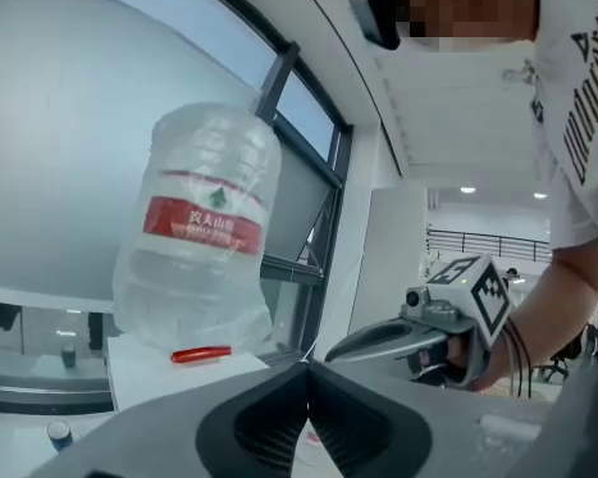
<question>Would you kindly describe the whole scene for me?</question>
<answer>A wide-angle view shows a bright indoor space with windows, where a large clear water jug with a red and white label stands on a white surface, with a red pen-like object in front of it. On the right, a person in a white shirt holds a grey device with a black-and-white marker cube on it. Dark gripper jaws fill the bottom centre, and a railing and ceiling lights are visible in the background.</answer>
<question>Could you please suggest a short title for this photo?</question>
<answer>Gripper Workspace by the Window</answer>
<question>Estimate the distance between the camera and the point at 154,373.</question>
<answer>22 centimetres</answer>
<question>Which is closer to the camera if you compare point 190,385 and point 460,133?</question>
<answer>point 190,385</answer>
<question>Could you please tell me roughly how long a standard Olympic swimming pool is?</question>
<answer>50 metres</answer>
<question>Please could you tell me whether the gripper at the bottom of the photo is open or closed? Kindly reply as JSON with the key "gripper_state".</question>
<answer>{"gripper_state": "closed"}</answer>
